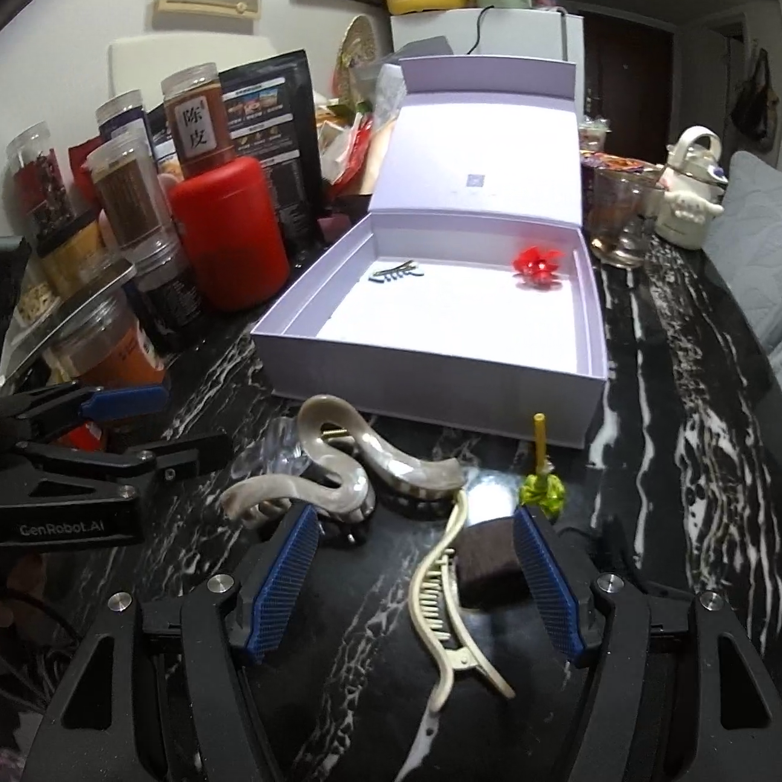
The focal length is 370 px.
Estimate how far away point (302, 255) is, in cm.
43.0
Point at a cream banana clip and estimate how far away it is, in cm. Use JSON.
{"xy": [260, 499], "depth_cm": 16.9}
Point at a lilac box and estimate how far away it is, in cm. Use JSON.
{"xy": [478, 183], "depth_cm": 33.2}
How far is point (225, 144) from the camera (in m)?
0.26
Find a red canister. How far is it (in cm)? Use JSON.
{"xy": [223, 210], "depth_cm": 27.4}
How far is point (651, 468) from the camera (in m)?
0.20
